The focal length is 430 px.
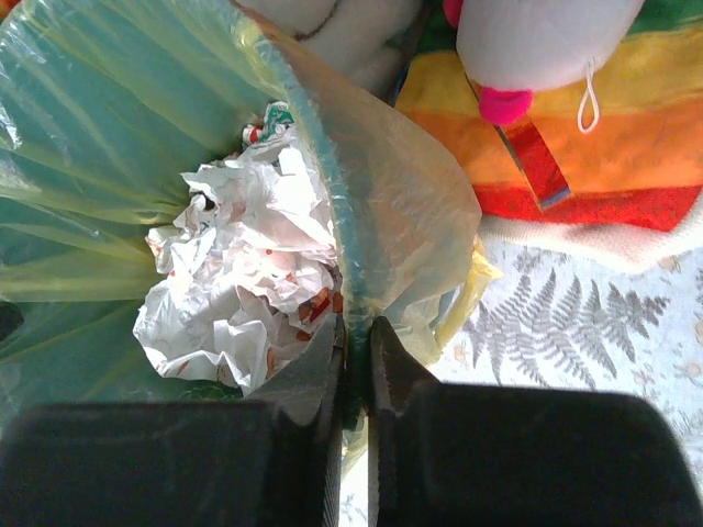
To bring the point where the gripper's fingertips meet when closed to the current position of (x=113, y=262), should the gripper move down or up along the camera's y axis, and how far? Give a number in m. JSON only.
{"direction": "up", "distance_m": 0.022}

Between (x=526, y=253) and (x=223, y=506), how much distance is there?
1.210 feet

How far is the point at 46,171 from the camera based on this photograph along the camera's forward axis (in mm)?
225

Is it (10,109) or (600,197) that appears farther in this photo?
(600,197)

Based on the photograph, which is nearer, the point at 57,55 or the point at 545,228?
the point at 57,55

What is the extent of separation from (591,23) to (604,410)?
0.298 m

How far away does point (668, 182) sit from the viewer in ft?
0.876

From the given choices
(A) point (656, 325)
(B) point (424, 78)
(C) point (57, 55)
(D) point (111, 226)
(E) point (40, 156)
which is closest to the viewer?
(C) point (57, 55)

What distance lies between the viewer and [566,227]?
12.11 inches

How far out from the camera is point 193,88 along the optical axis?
22.5 cm

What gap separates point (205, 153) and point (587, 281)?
0.989ft

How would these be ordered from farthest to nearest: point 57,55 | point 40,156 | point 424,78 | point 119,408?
point 424,78, point 40,156, point 57,55, point 119,408

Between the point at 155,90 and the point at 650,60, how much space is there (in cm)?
31.8

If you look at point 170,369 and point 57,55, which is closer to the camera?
point 57,55

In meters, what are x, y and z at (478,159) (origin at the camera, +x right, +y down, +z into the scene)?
(0.097, -0.085, 0.329)

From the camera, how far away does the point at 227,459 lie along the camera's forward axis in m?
0.034

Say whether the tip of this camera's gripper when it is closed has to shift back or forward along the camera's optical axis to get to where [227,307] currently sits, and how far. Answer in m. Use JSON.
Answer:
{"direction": "forward", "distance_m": 0.095}

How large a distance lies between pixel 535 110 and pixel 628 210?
0.322 feet

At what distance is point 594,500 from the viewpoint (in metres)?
0.029

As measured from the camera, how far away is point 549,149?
307 millimetres

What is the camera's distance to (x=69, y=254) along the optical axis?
0.792 ft

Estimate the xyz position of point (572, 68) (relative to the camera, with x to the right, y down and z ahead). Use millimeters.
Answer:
(144, -131, 276)

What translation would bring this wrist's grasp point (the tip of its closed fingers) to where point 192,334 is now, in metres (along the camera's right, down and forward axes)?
(-0.091, 0.019, 0.094)

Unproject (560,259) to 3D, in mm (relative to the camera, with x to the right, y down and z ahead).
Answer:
(172, -8, 351)

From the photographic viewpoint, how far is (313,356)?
0.103 m

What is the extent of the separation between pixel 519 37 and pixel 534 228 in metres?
0.132

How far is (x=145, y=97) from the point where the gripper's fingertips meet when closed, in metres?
0.174
